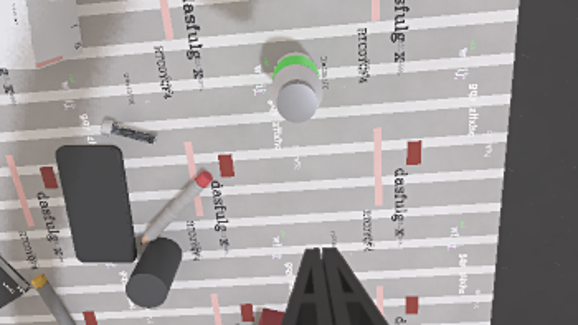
Tell me whether the jaws would still fall short of the marker at pixel column 177, row 207 once pushed 0.1 meters along their axis. Answer yes or no.
Yes.

Forward gap along the tool axis between gripper tips and the bolt in meters?
0.265

Give the up/down error between the gripper's forward axis and the cylinder, measured in the wrist camera view. I need it in meters. Use signs: + is down.
0.172

what in-plane offset gets the end effector aligned with the bottle in the wrist cam view
I need it in meters. Count right and down as positive.
(-0.003, -0.025)

Compute the distance along the gripper's forward axis from the finger tips to the phone. I need it in meters.
0.274

